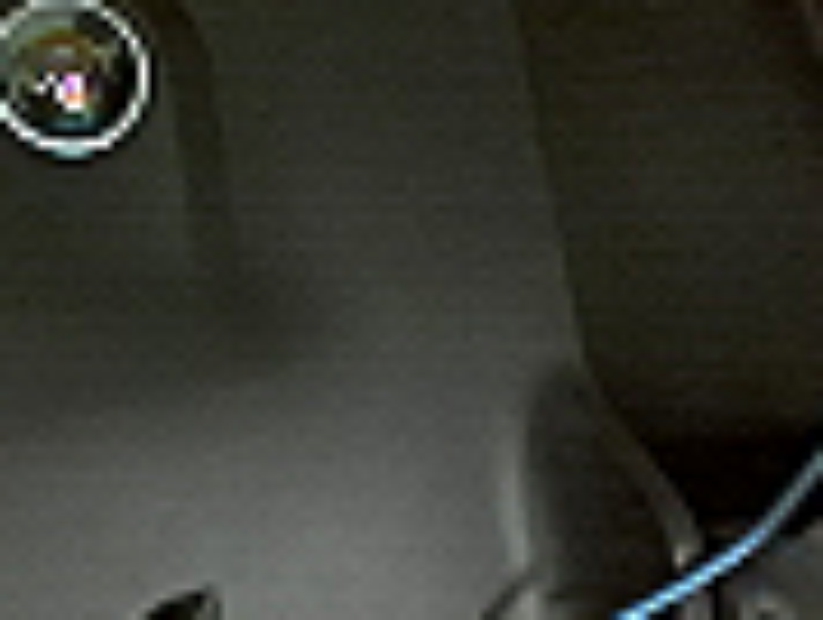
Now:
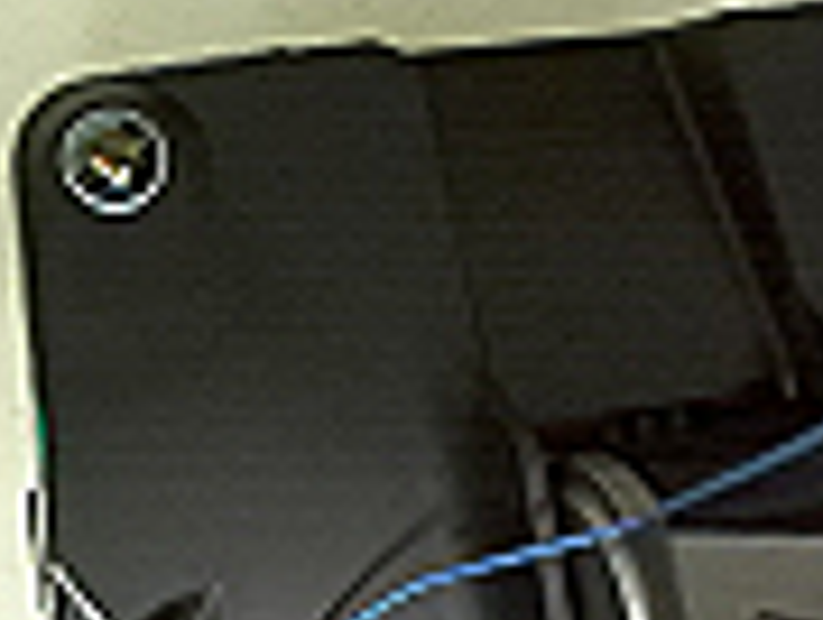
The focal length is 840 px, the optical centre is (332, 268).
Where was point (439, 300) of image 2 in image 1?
[530, 283]
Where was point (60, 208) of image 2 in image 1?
out of view
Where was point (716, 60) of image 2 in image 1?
out of view
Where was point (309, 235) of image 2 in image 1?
[351, 187]
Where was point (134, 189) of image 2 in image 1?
[99, 118]
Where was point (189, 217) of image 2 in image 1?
[179, 155]
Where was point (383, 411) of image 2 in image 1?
[455, 440]
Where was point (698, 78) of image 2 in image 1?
out of view
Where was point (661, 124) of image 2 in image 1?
[790, 47]
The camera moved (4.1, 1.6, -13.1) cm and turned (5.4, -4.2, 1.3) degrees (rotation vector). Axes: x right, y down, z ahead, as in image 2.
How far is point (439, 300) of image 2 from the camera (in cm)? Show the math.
Match in image 1: (530, 283)
Lens distortion: small
Corrected for the turn = (530, 283) rotated by (-5.4, 4.2, -1.3) degrees = (599, 358)
Parallax in x = 599 - 439 = 160 px
Pixels from centre = 599 - 332 = 267 px
Depth = (focal length · move right - pixels from centre · move ahead) / parallax = (840 · 4.1 - 267 · (-13.1)) / 160 = (3444 - (-3497.7)) / 160 = 6941.7 / 160 = 43.4 cm
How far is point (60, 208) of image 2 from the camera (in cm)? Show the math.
Match in image 1: out of view, so can't triangulate
Depth ≈ 42.6 cm
